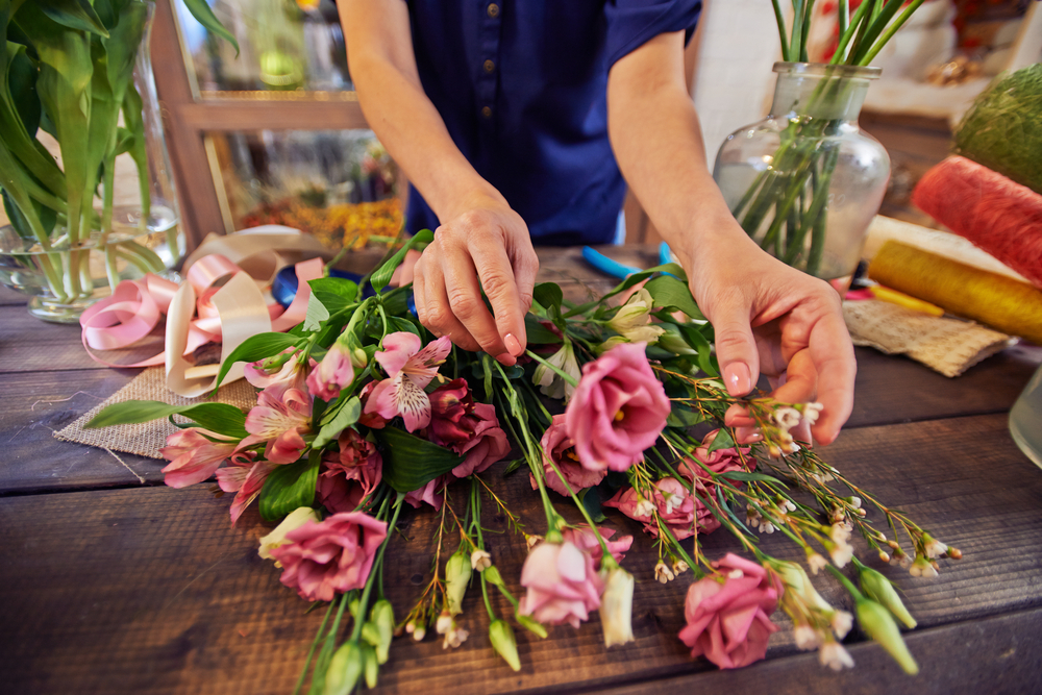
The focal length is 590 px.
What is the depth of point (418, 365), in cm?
40.3
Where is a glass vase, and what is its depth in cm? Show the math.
Position in the image: (809, 171)
Edges: (804, 271), (813, 65)
Size in the image = sqrt((813 - 804)**2 + (271 - 65)**2) = 206 px
Actual size ~ 21.0 cm
Depth = focal length * actual size / size in the image = 590 * 21.0 / 206 = 60.1 cm
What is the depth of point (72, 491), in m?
0.46
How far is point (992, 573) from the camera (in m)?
0.43
